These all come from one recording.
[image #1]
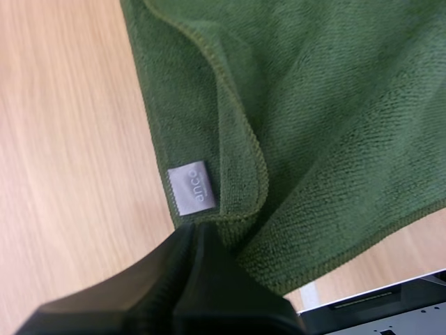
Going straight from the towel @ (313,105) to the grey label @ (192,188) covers 10cm.
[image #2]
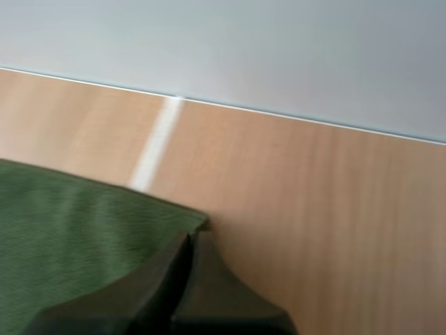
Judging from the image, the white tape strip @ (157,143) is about 7cm long.
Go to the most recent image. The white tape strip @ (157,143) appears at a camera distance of 17cm.
